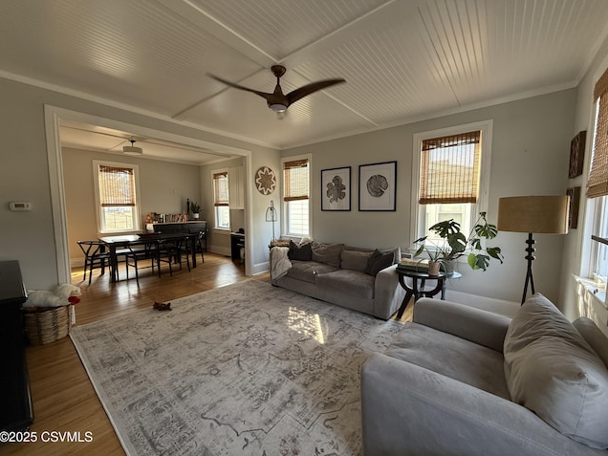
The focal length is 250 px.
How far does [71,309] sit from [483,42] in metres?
4.74

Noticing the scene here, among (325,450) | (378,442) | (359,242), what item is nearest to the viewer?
(378,442)

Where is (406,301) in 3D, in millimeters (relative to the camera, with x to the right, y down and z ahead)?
(1244, 894, 2983)

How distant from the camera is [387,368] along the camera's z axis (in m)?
1.18

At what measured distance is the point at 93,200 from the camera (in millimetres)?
5740

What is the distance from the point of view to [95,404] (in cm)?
174

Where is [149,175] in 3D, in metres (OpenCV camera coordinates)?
(-4.11, -1.39, 6.54)

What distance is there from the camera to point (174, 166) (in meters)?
7.04

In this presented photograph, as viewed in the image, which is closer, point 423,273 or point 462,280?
point 423,273

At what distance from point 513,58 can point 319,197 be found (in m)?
3.17

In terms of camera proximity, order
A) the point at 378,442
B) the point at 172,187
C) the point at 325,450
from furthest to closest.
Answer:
the point at 172,187 > the point at 325,450 > the point at 378,442

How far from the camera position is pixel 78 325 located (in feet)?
9.34

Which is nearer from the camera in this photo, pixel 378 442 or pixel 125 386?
pixel 378 442

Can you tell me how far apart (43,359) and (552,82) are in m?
5.71

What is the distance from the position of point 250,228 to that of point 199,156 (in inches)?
119

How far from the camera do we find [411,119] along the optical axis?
3597mm

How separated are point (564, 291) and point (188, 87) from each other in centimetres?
456

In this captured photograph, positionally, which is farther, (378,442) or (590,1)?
(590,1)

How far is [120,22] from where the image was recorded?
1757mm

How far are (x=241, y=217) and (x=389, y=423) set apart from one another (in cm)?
592

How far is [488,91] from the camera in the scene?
9.24 ft

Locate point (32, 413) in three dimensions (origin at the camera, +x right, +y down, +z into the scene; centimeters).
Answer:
(-180, 123, 163)

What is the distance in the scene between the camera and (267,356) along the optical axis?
7.43 feet
